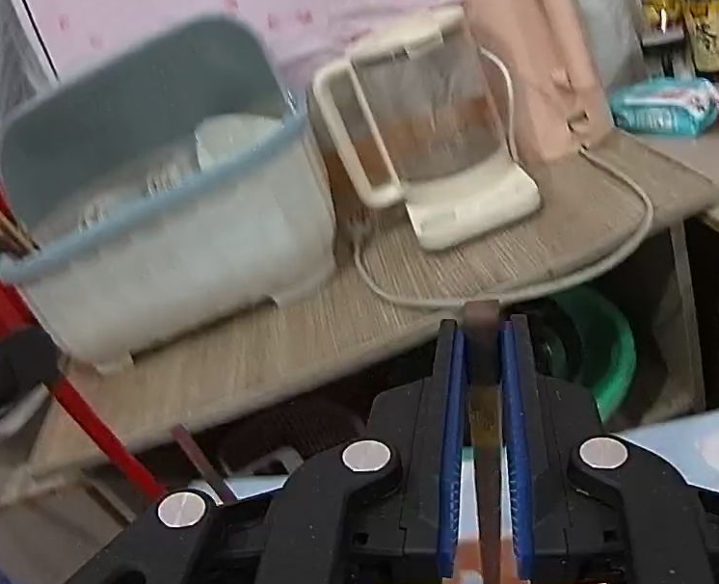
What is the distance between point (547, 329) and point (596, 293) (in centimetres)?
11.7

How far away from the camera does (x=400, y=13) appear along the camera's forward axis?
2.486 feet

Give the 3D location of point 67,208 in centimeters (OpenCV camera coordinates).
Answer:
(-42.0, -9.9, 77.5)

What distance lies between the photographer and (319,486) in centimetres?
7.7

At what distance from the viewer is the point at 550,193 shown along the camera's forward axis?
0.623m

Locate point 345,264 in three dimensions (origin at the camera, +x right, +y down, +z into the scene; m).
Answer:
(-0.016, -0.031, 0.683)

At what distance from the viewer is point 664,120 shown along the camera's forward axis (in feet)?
2.166

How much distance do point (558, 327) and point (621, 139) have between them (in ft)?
0.826

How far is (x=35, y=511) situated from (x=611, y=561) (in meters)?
0.838

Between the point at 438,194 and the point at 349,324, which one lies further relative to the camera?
the point at 438,194

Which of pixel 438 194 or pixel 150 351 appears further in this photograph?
pixel 150 351

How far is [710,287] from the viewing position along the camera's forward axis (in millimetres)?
714

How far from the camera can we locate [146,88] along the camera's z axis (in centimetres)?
69.5

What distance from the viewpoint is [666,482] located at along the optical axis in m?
0.067

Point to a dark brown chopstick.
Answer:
(482, 412)

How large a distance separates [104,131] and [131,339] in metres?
0.288

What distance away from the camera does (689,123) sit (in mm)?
634

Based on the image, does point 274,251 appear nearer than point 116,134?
Yes
